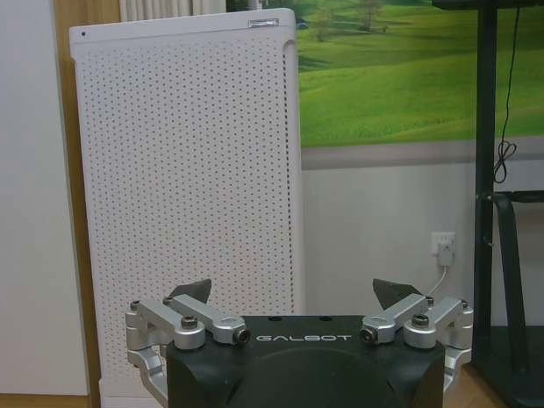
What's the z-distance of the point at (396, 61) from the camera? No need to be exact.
Around 4 feet
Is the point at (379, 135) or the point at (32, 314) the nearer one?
The point at (32, 314)
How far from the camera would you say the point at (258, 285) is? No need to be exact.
Around 3 feet
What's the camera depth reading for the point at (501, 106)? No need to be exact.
Around 4 feet
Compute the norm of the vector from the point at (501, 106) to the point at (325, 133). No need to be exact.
Around 2 feet
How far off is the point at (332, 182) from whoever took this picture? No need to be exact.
Around 4 feet
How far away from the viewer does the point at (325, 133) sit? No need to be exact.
Around 4 feet
